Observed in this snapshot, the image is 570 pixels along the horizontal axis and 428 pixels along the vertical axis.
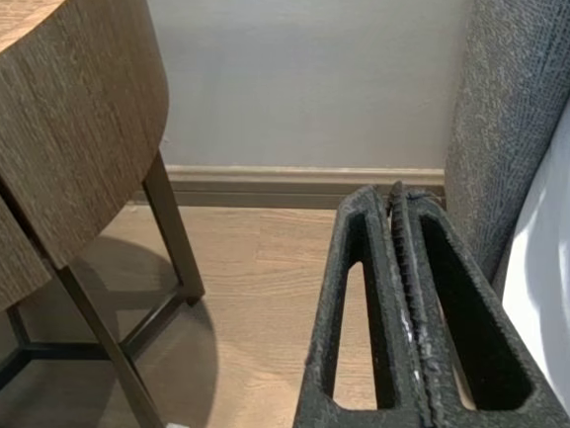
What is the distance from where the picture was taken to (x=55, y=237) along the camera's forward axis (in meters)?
0.388

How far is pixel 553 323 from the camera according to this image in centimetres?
34.7

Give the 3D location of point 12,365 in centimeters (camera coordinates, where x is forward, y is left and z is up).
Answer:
(80.7, 34.6, -19.2)

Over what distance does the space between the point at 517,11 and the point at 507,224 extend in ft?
0.673

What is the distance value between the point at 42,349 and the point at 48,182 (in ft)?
1.736

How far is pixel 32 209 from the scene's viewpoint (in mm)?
364

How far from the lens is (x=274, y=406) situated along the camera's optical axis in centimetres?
76.4

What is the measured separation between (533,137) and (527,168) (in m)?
0.036

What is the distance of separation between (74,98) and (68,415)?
21.65 inches

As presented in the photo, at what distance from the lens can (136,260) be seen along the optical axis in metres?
0.915

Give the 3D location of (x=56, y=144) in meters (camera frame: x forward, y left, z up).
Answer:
(0.353, 0.126, 0.038)

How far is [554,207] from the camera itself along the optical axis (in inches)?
15.33

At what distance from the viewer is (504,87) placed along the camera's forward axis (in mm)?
434

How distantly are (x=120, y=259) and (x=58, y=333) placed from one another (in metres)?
0.132

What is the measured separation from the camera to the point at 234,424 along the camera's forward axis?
2.471 feet

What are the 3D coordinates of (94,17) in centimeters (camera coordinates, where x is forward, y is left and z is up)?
(33.7, 10.1, 10.4)

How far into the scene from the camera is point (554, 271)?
354 mm
